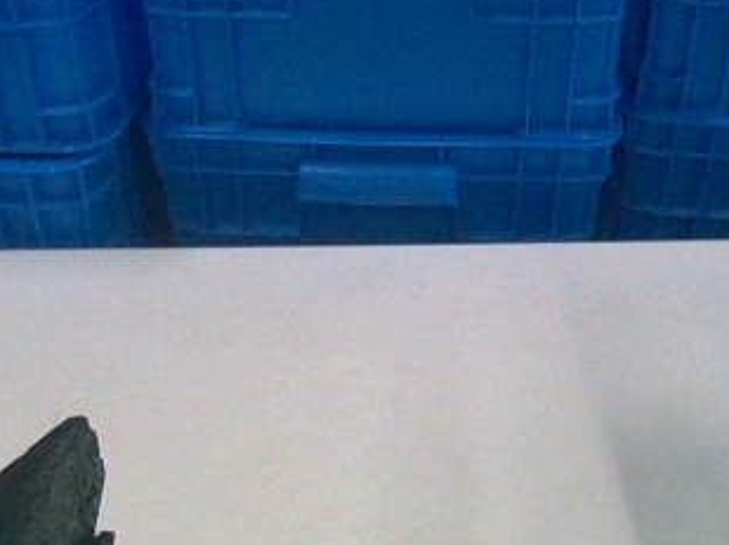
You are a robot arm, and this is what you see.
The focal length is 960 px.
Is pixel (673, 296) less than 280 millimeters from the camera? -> nope
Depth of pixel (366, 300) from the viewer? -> 549 millimeters
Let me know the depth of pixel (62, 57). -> 554 millimeters
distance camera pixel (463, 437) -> 456 millimeters
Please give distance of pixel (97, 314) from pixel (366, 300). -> 150 millimeters
